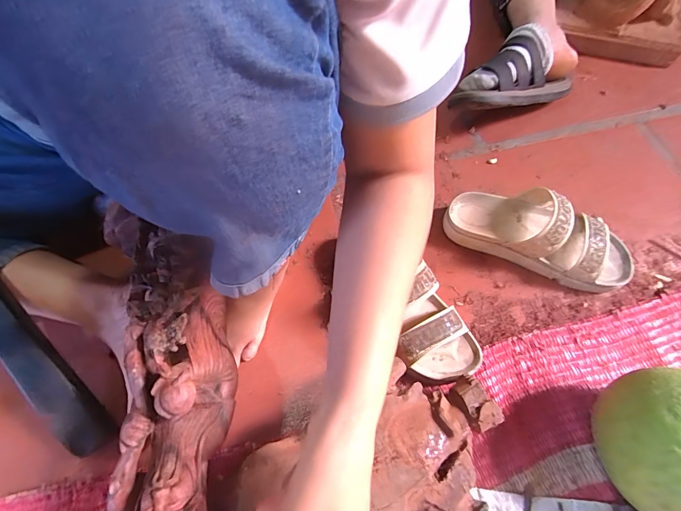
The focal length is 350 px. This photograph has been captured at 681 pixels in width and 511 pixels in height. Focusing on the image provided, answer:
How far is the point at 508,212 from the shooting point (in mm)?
483

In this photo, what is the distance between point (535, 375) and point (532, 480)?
0.353 feet

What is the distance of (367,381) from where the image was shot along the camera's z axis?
0.788 feet

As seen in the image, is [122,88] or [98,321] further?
[98,321]

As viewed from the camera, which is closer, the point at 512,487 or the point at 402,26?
the point at 402,26

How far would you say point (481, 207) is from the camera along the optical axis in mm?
489

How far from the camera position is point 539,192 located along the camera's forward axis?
0.46 meters

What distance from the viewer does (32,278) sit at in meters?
0.41

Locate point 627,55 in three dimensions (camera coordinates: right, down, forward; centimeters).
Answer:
(54.7, -38.1, 66.5)

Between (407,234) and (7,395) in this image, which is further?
(7,395)

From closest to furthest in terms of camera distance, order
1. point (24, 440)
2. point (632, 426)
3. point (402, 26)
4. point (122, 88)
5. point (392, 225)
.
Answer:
point (122, 88) → point (402, 26) → point (392, 225) → point (632, 426) → point (24, 440)

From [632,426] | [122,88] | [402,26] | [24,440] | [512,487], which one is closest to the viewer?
[122,88]

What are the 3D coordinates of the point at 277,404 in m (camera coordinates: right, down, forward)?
(-0.074, 0.177, 0.418)

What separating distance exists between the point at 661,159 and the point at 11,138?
2.926ft

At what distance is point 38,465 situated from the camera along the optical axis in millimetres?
398

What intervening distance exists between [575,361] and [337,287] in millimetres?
323

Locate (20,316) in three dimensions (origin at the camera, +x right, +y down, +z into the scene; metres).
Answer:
(-0.352, 0.067, 0.387)

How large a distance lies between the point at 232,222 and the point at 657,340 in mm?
510

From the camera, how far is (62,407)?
374 mm

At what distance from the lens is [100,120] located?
105 millimetres

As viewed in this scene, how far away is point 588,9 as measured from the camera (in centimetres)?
65.4

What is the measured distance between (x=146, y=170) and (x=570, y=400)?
462 millimetres

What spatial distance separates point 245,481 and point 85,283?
299mm
